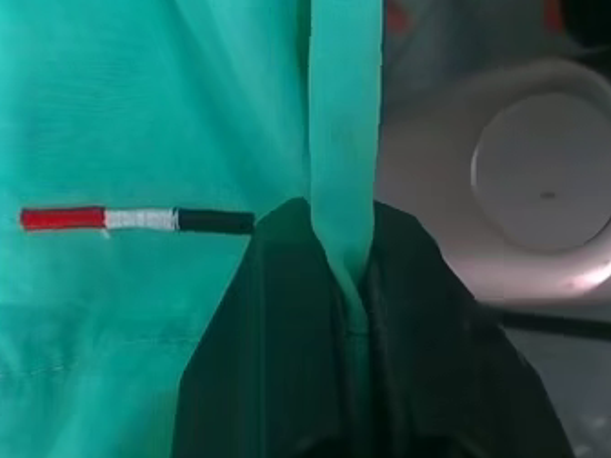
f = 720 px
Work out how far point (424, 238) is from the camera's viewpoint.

7.7 cm or so.

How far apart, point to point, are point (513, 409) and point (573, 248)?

approx 20.1 cm

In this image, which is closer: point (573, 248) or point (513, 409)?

The nearer one is point (513, 409).

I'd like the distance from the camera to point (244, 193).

Estimated at 10.6 cm.

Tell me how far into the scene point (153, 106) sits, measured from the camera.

It's 11.1 cm away.

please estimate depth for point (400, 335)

The camera is 6.8 cm from point (400, 335).

